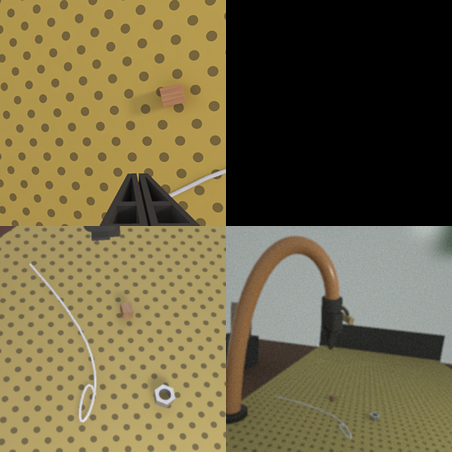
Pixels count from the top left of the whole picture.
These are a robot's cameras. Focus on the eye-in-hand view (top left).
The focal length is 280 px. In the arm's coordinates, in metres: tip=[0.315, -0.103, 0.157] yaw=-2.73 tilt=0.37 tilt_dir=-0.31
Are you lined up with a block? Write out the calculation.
Block: pixel (172, 95)
Spot straight below the gripper: (174, 126)
Offset right in the image ≈ -0.001 m
Offset up in the image ≈ 0.034 m
Image right, in the arm's axes = (cos(yaw), sin(yaw)) = (cos(-2.73), sin(-2.73)) = (-0.916, -0.400)
Image up, in the arm's axes = (-sin(yaw), cos(yaw)) = (0.400, -0.916)
Move = offset right * image right + offset up * image up = -0.001 * (-0.916, -0.400) + 0.034 * (0.400, -0.916) = (0.015, -0.031) m
Goal = tip + move = (0.315, -0.103) + (0.015, -0.031) = (0.330, -0.134) m
Length of the move = sqrt(0.015^2 + (-0.031)^2) = 0.034 m
Lined up (within 0.02 m)? 0.034 >= 0.02, so no
